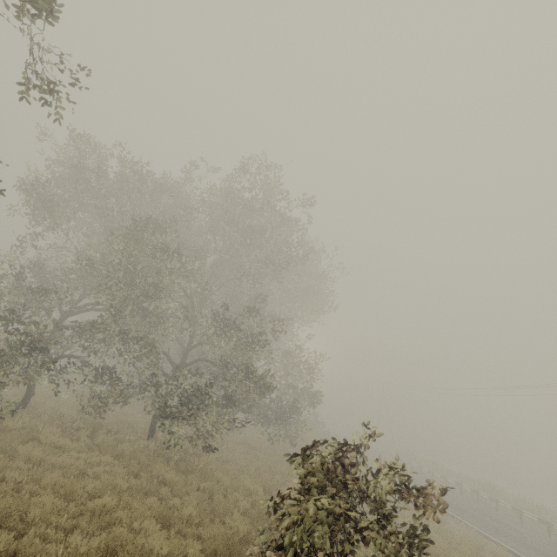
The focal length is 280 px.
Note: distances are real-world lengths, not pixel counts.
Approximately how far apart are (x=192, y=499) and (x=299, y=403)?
14.9 meters

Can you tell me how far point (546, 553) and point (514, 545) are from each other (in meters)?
1.39

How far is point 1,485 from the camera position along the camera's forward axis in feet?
23.0

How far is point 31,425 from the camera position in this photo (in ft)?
37.4

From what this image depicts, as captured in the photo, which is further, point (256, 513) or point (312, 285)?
point (312, 285)

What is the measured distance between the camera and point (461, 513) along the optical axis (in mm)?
17562

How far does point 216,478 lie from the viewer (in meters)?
12.1

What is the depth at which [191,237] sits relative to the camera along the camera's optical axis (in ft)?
55.1

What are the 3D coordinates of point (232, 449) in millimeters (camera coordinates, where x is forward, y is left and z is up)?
(16688, 2738, -10247)

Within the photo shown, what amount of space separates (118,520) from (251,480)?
262 inches

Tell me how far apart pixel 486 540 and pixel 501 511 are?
13.6 meters

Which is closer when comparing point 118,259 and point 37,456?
point 37,456

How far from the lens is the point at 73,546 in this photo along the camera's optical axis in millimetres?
5445

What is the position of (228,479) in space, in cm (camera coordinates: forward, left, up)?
(1148, 206, -830)

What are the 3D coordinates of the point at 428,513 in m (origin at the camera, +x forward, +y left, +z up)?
(5.01, -2.70, -4.23)

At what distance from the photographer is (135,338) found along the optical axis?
12.8 meters

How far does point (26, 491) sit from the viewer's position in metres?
7.33

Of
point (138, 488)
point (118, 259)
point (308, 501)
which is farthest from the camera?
point (118, 259)

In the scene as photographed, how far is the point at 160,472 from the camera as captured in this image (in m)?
10.3

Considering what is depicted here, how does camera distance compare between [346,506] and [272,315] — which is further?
[272,315]

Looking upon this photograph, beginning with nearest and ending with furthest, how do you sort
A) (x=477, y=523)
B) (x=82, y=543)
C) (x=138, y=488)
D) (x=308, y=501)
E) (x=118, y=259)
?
(x=308, y=501) < (x=82, y=543) < (x=138, y=488) < (x=118, y=259) < (x=477, y=523)
